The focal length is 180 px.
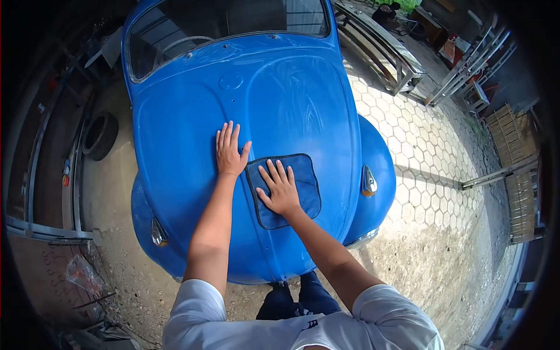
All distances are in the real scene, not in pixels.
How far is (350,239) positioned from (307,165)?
53.1 cm

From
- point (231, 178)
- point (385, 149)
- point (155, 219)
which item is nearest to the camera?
point (231, 178)

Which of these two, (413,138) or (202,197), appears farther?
(413,138)

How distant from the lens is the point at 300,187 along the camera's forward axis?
60.4 cm

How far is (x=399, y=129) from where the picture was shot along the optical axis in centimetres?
165.6

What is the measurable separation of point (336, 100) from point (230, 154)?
0.48 meters

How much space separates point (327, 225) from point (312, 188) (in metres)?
0.17

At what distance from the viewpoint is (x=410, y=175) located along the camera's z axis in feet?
5.06

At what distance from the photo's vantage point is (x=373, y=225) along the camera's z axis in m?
0.84

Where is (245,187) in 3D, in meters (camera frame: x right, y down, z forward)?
(-0.108, 0.019, 0.583)

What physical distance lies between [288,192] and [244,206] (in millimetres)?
160

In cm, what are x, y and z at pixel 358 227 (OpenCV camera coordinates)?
(42.1, 23.6, 85.0)

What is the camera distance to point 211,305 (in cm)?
22.6

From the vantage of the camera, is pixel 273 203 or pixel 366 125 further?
pixel 366 125

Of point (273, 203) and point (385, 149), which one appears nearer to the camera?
point (273, 203)

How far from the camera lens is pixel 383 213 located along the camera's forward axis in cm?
83.9

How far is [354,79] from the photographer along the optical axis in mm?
1737

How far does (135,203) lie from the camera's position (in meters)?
0.70

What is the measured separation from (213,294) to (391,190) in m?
0.95

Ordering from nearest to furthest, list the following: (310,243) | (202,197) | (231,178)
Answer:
(310,243), (231,178), (202,197)

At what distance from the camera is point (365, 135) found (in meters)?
0.83

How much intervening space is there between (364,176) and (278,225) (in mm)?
451

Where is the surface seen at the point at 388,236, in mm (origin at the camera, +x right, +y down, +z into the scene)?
(1043, 519, 1411)
